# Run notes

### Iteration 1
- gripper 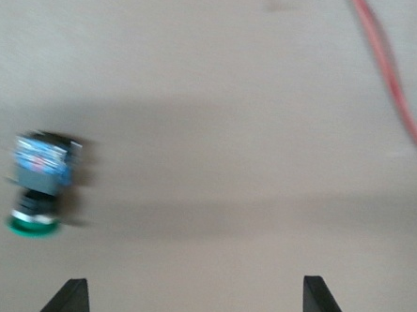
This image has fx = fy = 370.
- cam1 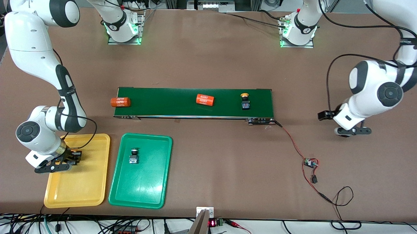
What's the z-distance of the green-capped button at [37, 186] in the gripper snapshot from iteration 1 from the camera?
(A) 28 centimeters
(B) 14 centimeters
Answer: (A) 28 centimeters
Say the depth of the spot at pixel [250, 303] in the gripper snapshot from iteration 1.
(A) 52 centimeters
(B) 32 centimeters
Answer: (B) 32 centimeters

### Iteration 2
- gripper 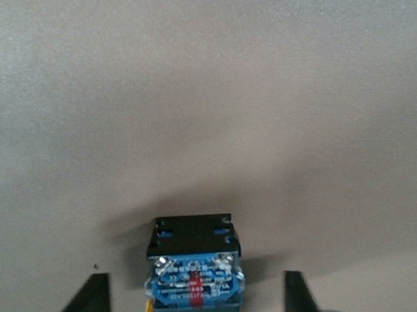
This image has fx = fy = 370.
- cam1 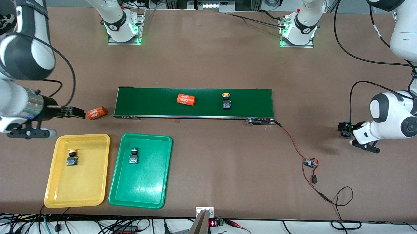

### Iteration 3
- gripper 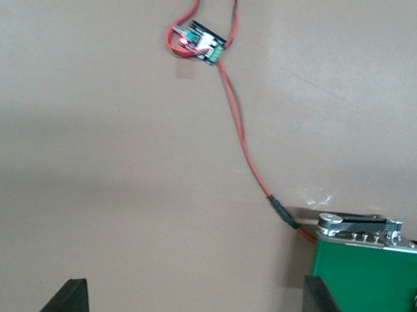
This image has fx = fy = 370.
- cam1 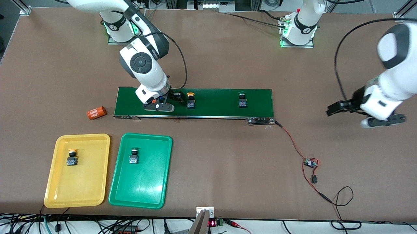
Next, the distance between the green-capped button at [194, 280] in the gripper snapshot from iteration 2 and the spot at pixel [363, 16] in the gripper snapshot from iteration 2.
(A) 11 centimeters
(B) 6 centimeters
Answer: (A) 11 centimeters
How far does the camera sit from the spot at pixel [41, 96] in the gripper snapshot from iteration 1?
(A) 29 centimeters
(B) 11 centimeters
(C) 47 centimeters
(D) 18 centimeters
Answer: (A) 29 centimeters
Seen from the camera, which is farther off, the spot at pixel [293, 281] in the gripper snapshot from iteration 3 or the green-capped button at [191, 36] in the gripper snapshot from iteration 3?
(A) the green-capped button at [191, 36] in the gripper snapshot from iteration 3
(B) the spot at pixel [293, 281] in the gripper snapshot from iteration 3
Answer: (B) the spot at pixel [293, 281] in the gripper snapshot from iteration 3
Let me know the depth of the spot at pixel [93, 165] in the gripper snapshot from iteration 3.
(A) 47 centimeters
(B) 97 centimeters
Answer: (A) 47 centimeters
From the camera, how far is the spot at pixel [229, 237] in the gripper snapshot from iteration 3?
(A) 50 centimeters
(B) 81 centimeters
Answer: (A) 50 centimeters
